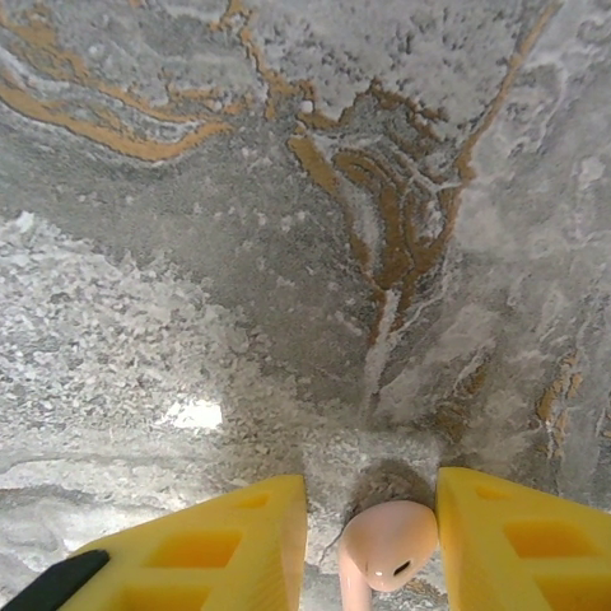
Distance from the fingertips to the pale pink earbud: 9 mm.
